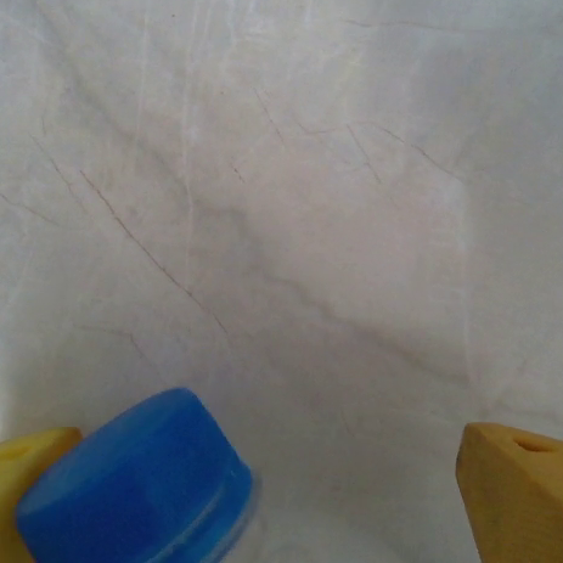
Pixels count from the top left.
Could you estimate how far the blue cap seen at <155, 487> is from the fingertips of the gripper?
29 millimetres.
